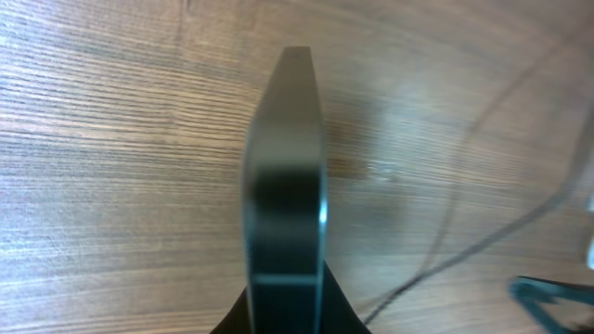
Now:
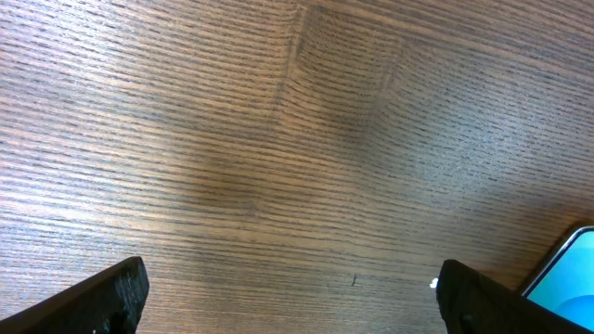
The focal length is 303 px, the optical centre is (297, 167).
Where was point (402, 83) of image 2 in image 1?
[260, 26]
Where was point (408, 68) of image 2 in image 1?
[262, 16]
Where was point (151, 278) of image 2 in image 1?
[101, 178]
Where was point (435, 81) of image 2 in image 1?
[281, 24]
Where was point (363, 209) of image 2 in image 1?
[250, 115]
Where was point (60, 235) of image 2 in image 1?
[24, 145]
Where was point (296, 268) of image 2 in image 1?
[210, 164]
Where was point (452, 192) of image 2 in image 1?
hidden
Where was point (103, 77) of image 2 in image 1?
[51, 22]
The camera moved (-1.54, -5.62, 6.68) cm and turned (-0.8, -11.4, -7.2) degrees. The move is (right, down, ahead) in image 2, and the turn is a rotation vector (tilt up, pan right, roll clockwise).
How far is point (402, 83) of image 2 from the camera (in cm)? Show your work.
Match in image 1: (260, 26)
Lens distortion: small
Corrected for the turn = (260, 26) rotated by (0.8, 11.4, 7.2) degrees = (339, 21)
Shift in x = 339 − 402 = -63 px
Pixels from centre = 339 − 297 = 42 px
Depth = (focal length × move right − pixels from centre × move ahead) ÷ shift = (303 × (-1.54) − 42 × 6.68) ÷ (-63) = (-466.62 − 280.56) ÷ (-63) = -747.18 ÷ (-63) = 11.9 cm
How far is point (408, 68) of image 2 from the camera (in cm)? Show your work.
Match in image 1: (262, 16)
Lens distortion: small
Corrected for the turn = (262, 16) rotated by (0.8, 11.4, 7.2) degrees = (342, 11)
Shift in x = 342 − 408 = -66 px
Pixels from centre = 342 − 297 = 45 px
Depth = (focal length × move right − pixels from centre × move ahead) ÷ shift = (303 × (-1.54) − 45 × 6.68) ÷ (-66) = (-466.62 − 300.6) ÷ (-66) = -767.22 ÷ (-66) = 11.6 cm
